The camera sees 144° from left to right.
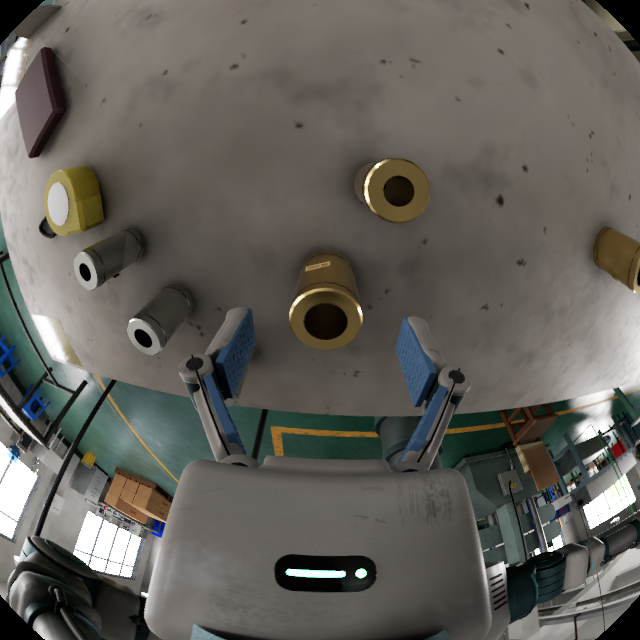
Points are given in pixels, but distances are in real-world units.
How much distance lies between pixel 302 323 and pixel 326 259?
0.179 ft

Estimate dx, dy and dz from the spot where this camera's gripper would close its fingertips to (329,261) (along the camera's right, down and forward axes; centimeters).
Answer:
(0.3, -4.8, 3.3)

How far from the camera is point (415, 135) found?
0.14 metres

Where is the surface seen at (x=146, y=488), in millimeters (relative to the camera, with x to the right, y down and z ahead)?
(-3048, 2960, 3034)

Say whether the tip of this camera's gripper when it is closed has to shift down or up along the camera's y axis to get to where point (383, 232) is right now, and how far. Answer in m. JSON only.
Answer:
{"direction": "up", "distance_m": 0.077}

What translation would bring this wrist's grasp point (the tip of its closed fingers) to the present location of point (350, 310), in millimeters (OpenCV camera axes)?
(14, -14, 8)

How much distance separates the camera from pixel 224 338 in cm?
11.0

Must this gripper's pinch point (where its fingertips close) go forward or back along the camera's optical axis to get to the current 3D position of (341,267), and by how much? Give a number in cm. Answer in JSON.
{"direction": "forward", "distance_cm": 3.5}

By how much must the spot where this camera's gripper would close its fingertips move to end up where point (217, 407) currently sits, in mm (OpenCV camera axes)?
(-39, 21, -57)

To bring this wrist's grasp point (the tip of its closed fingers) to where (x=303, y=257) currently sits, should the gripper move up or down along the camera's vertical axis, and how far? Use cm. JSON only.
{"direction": "up", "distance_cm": 5.9}

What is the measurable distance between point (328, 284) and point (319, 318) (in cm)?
3.8

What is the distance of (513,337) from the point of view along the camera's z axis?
23.6cm

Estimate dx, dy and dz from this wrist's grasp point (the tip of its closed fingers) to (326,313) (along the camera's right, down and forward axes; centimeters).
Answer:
(0.1, -1.3, 4.7)

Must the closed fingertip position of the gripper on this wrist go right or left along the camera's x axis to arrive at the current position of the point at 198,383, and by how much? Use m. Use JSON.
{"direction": "left", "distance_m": 0.051}

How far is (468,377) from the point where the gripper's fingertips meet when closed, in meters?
0.07

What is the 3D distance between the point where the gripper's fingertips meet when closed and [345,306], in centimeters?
2.1

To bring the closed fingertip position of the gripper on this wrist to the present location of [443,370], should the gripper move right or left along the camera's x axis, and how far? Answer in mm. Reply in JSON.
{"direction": "right", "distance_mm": 48}

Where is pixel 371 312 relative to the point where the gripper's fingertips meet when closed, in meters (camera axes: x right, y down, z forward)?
(0.043, -0.015, 0.090)

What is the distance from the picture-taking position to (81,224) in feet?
0.48

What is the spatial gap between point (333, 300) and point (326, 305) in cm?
5.1
